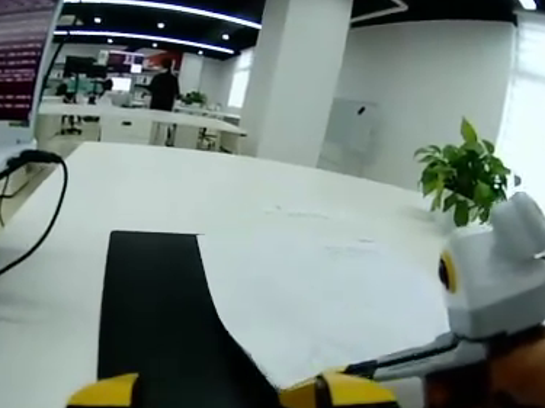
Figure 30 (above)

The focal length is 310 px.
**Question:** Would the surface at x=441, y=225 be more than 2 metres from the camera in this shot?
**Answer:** no

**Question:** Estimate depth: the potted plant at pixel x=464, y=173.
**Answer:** 0.87 metres

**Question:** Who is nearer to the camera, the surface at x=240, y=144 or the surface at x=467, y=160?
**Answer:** the surface at x=467, y=160

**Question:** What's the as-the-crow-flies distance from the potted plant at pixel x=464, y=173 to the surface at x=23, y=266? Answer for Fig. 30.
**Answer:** 1.11 metres

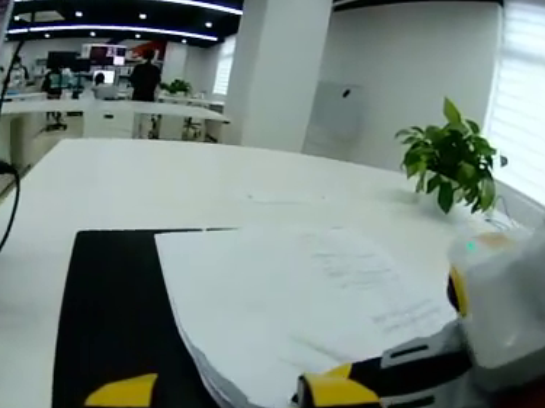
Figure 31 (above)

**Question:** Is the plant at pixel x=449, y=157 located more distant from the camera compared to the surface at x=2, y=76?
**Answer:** no

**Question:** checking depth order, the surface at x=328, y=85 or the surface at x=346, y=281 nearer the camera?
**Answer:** the surface at x=346, y=281

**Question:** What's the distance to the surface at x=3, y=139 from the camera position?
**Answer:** 1.73 metres

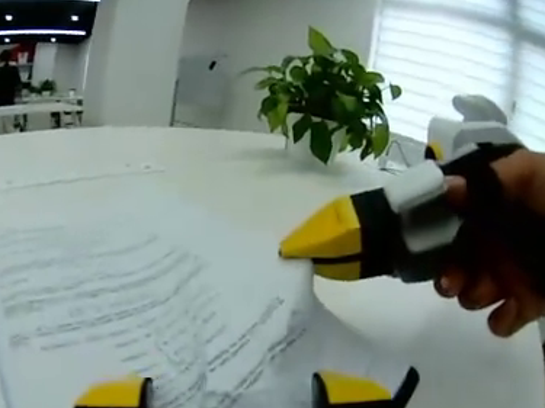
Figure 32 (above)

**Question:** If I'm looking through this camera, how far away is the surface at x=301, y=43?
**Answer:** 2.62 metres

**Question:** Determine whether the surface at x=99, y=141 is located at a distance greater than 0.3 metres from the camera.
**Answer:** yes

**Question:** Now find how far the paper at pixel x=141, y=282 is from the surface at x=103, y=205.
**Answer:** 0.17 metres

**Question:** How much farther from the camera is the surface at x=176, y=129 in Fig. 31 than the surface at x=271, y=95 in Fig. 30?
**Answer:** 2.02 metres

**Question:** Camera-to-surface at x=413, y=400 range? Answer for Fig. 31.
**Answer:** 0.12 metres

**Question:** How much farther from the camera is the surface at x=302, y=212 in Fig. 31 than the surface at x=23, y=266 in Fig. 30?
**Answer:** 0.37 metres

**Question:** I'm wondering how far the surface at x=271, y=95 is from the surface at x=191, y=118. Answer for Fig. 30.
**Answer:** 0.80 metres

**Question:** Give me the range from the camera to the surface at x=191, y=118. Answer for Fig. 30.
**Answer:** 2.83 metres

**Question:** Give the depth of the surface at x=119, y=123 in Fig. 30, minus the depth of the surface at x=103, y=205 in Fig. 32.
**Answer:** 1.76 metres

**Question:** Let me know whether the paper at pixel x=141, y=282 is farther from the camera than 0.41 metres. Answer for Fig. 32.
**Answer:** no

